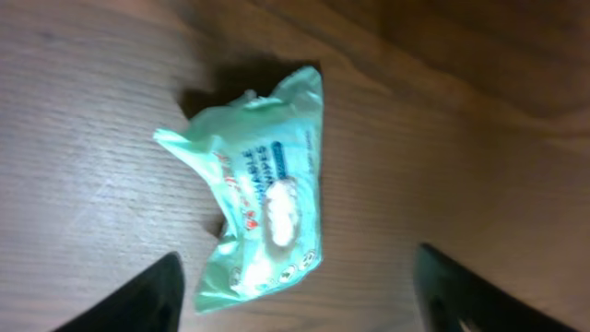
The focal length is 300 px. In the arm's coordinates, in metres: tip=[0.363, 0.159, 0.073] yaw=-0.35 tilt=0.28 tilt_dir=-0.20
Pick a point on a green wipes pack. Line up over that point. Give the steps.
Green wipes pack: at (249, 144)
Where the gripper would land: (268, 214)
Error right in the image ≈ -0.006 m
Error up in the image ≈ 0.031 m
Image right, in the arm's axes = (cos(yaw), sin(yaw)) = (cos(-0.35), sin(-0.35)) = (0.939, -0.343)
Image up, in the arm's axes = (-sin(yaw), cos(yaw)) = (0.343, 0.939)
Move = error right × image right + error up × image up = -0.006 × (0.939, -0.343) + 0.031 × (0.343, 0.939) = (0.005, 0.031) m
New position = tip + move = (0.363, 0.159) + (0.005, 0.031) = (0.368, 0.190) m
Distance to move = √(0.005² + 0.031²) = 0.031 m
Lined up to begin with (within 0.02 m)? 0.031 ≥ 0.02, so no
